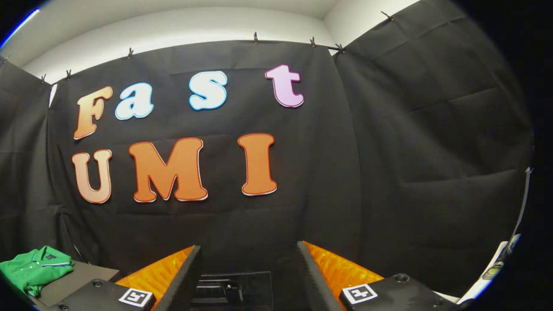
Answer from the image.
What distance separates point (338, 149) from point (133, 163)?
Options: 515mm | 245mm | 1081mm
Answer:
1081mm
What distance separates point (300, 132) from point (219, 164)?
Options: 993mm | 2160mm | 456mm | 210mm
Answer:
456mm
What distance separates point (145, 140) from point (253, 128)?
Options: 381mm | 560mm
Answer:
560mm
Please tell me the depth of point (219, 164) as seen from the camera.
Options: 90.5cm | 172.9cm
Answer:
90.5cm
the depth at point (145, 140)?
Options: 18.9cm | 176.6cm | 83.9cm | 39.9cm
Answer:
83.9cm
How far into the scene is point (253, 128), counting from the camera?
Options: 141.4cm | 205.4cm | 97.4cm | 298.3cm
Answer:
97.4cm
